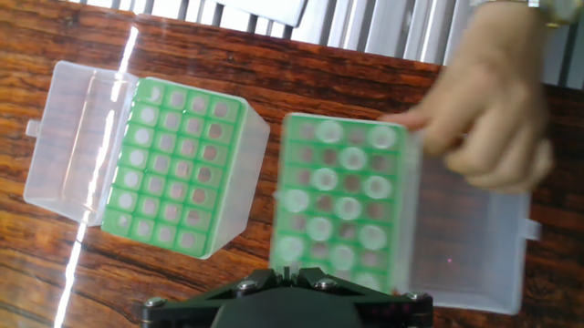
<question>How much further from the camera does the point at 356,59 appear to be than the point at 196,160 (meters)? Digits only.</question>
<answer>0.126</answer>
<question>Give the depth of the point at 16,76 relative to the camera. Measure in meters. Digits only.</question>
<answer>0.479</answer>
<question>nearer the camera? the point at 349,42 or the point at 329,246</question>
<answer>point at 329,246</answer>
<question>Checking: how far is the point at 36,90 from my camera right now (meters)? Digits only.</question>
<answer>0.475</answer>
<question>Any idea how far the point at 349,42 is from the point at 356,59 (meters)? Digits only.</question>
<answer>0.021</answer>
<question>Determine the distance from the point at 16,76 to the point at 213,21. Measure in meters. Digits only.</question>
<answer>0.240</answer>
